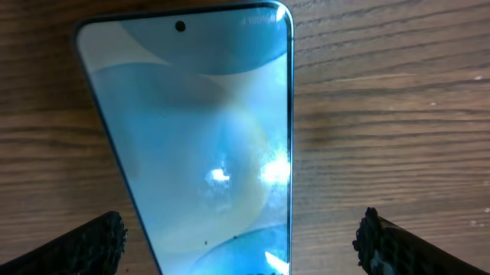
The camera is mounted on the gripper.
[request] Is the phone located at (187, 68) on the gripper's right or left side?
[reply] Hmm, left.
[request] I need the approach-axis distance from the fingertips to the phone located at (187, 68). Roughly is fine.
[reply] That'd be 0.02 m.
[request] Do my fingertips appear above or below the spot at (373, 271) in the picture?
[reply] In the picture, the fingertips are above the spot at (373, 271).
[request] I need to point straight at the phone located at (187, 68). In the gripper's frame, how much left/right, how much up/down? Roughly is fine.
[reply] The gripper should go 0.02 m to the left and 0.06 m up.
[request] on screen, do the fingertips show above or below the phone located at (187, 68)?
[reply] In the shot, the fingertips are below the phone located at (187, 68).
